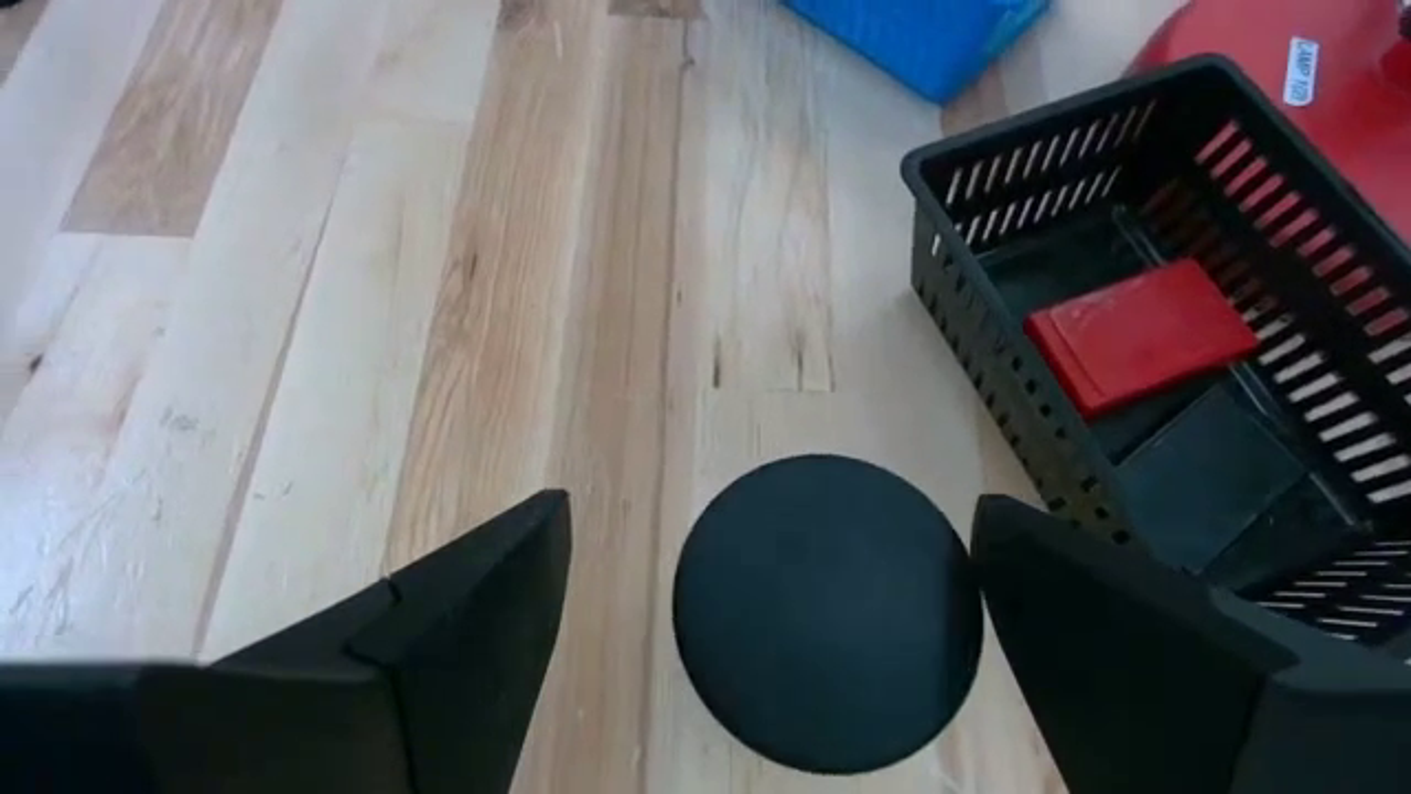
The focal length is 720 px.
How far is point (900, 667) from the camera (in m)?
0.10
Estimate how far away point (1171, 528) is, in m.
0.19
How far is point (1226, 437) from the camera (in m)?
0.20
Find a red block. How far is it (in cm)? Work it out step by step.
Pixel: (1149, 331)
Edges: (1120, 283), (1161, 386)
Apparent size = sqrt((1161 - 1120)**2 + (386 - 283)**2) = 111 px
Actual size ~ 3.4 cm
Depth = focal length * actual size / apparent size = 720 * 3.4 / 111 = 22.1 cm
